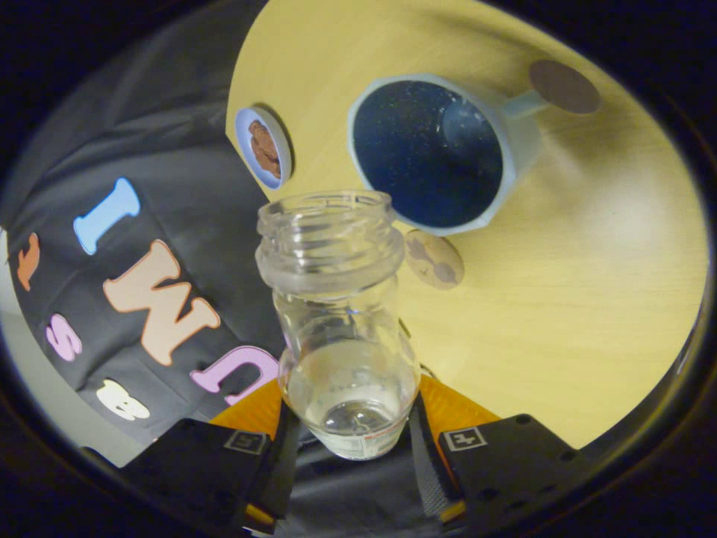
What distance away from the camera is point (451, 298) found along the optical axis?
281 mm

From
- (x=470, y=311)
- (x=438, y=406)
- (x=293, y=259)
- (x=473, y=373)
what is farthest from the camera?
(x=473, y=373)

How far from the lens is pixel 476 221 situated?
87 millimetres

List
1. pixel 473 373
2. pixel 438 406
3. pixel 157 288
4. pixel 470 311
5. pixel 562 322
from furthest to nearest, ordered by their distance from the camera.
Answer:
pixel 157 288 > pixel 473 373 > pixel 470 311 > pixel 562 322 > pixel 438 406

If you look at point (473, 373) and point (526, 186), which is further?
point (473, 373)

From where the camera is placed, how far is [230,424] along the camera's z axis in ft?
0.237

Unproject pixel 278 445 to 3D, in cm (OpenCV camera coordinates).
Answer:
(-3.0, 7.4, 6.3)

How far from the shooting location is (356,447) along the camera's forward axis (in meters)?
0.094

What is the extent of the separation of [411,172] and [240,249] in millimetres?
684

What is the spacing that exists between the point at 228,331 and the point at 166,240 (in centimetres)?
39.0

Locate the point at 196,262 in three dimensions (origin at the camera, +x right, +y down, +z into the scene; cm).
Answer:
(-49.3, -2.8, 63.2)

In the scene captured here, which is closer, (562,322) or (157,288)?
(562,322)

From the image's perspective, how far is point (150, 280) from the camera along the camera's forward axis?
0.556m

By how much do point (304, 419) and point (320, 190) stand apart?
356 mm

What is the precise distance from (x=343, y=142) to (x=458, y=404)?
1.019 feet

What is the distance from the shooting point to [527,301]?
0.202 m

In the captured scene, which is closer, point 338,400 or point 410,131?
point 338,400

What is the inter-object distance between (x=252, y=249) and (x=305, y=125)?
522 millimetres

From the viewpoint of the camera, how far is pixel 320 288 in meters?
0.069

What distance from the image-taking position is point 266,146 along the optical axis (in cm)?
37.1

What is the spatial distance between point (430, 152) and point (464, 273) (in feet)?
0.500

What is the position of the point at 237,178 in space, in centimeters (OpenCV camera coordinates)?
(-39.2, -34.2, 67.7)

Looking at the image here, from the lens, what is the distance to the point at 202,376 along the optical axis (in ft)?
2.013
